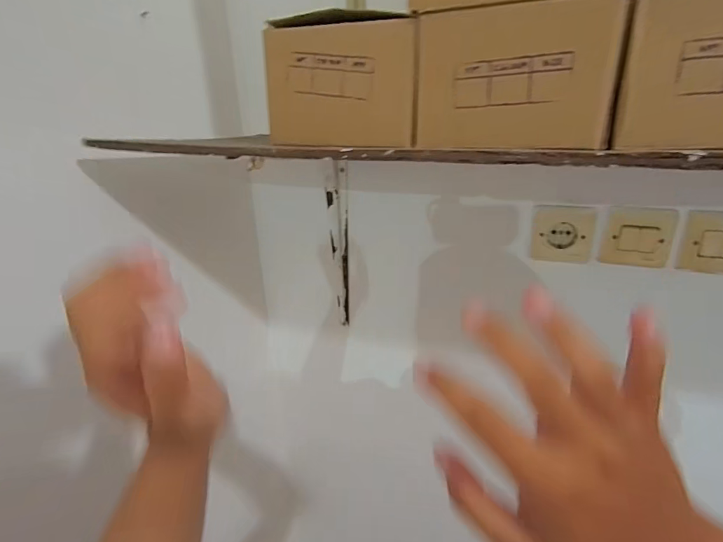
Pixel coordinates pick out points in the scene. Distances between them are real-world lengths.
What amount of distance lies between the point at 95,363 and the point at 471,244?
1.712ft

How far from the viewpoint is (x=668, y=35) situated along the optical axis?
24.7 centimetres

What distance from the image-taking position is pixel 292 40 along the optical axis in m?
0.338

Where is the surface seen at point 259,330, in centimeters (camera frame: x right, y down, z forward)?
(-20.9, 12.3, 80.6)

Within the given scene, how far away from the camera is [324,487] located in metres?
1.400

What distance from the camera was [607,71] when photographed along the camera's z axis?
0.868ft

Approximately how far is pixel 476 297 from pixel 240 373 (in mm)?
479

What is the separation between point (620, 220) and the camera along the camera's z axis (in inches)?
20.49

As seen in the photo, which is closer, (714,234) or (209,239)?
(714,234)

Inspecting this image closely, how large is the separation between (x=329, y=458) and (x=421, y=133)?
1368 mm

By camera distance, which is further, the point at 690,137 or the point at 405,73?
the point at 405,73

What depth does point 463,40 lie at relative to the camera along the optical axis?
28.7cm

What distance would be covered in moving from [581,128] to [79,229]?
54.4 cm

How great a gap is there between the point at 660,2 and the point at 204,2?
0.569 metres

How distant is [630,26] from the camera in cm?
25.2

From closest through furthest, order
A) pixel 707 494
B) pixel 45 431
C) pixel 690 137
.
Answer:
pixel 690 137
pixel 45 431
pixel 707 494

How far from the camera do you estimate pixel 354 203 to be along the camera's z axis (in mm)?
659

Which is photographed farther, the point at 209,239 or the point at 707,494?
the point at 707,494

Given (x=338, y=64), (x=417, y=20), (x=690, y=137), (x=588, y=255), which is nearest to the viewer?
(x=690, y=137)

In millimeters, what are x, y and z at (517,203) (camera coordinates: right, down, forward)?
(224, -97, 566)

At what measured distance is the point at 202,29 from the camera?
1.885 ft

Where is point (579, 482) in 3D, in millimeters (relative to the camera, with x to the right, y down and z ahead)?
(88, 85, 159)

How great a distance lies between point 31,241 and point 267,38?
326 millimetres
